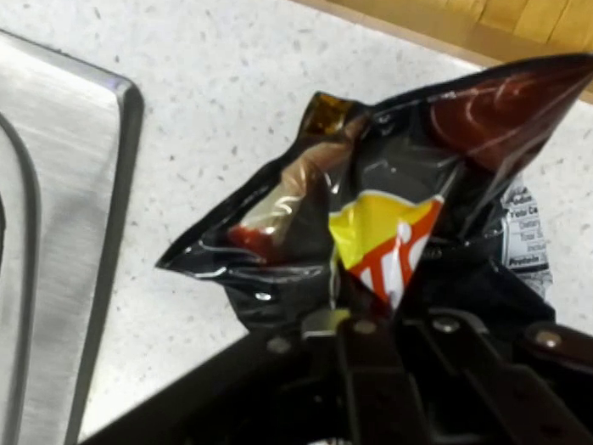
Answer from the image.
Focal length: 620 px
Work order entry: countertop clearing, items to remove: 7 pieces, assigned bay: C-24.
Operator: What distance separates the spot at (163, 47) from the camera (centimetres)?
Robot: 21.4
Operator: How far from the camera would you say the white speckled counter seen at (228, 42) is (centimetres)?
Robot: 21.1
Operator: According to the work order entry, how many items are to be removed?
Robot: The work order specifies that 7 pieces are to be removed.
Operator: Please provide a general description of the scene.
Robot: A dark gripper at the bottom of the view is positioned at a crumpled, glossy wrapper above a pale speckled surface. A brushed metal fixture with a rounded corner lies along the left side. A strip of wood-toned surface is visible in the upper right corner.
Operator: Estimate the depth separation of the point seen at (71, 154) relative to the spot at (590, 355). Report lengths in centimetres.
Robot: 11.4
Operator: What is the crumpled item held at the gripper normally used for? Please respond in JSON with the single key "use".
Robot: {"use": "packaging a food product"}
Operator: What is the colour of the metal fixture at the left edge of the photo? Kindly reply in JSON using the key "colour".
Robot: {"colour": "silver"}
Operator: I need to know which is nearer the camera, the spot at (315, 347) or the spot at (34, 129).
Robot: spot at (315, 347)
